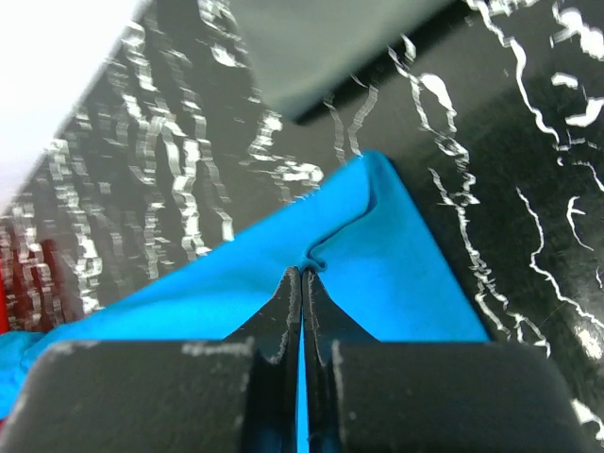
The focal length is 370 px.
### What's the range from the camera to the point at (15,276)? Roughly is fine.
Approx. 60 centimetres.

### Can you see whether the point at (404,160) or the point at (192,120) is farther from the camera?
The point at (192,120).

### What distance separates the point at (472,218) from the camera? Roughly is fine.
Approx. 21 centimetres.

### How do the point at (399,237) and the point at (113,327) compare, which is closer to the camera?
The point at (399,237).

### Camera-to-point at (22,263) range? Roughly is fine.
Approx. 58 centimetres.

